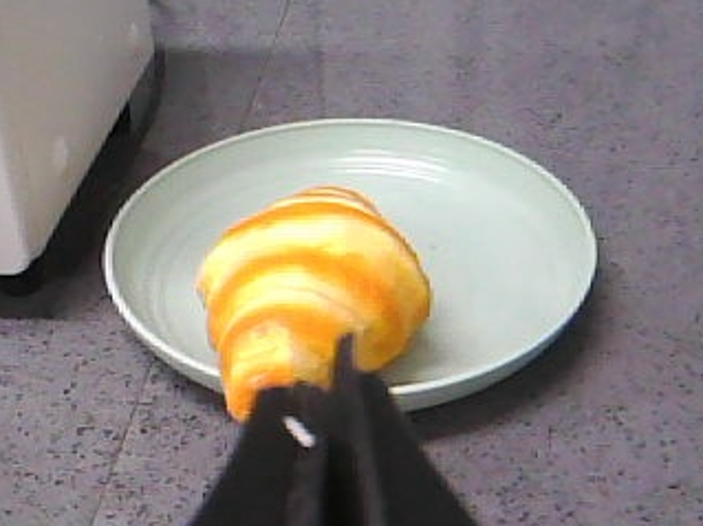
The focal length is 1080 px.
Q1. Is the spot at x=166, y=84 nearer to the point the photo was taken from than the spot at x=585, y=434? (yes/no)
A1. no

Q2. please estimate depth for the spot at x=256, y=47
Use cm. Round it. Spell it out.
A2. sixty-six centimetres

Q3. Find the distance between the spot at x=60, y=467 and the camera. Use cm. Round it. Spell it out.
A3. thirty-eight centimetres

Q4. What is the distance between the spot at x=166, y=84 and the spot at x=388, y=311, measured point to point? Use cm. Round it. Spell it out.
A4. thirty-one centimetres

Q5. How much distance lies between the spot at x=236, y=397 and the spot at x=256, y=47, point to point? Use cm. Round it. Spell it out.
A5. thirty-seven centimetres

